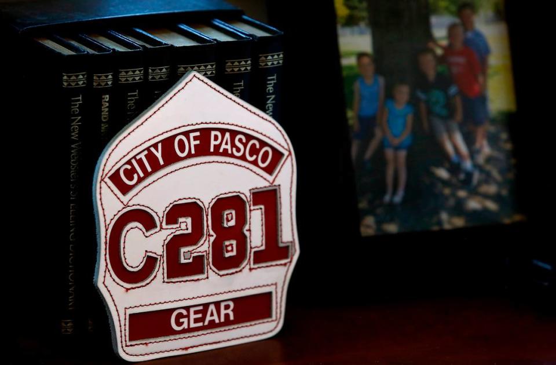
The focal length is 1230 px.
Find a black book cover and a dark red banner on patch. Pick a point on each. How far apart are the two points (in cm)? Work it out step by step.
Black book cover: pixel (69, 163), depth ≈ 66.1 cm
Dark red banner on patch: pixel (197, 149), depth ≈ 67.4 cm
Gap across the image ≈ 6.8 cm
Depth gap = 67.4 - 66.1 = 1.3 cm
Straight-line distance = √(gap across the image² + depth gap²) = √(6.8² + 1.3²) = 6.9 cm
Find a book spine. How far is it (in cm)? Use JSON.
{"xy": [91, 153], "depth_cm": 66.3}
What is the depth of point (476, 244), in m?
0.759
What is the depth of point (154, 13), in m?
0.697
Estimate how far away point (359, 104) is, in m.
0.752
